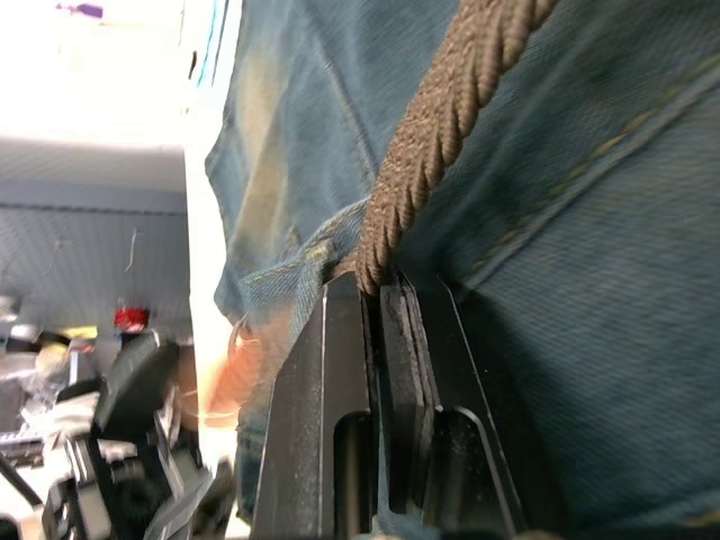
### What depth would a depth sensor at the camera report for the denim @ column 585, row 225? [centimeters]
7 cm.

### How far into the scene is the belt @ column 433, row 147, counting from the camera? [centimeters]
7 cm.

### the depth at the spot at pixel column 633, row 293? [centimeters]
7 cm.

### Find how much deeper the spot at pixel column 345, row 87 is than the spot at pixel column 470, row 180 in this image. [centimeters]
8 cm.

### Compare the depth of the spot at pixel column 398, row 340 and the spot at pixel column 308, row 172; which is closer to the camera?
The spot at pixel column 398, row 340.

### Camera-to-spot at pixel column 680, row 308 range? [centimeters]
6 cm.

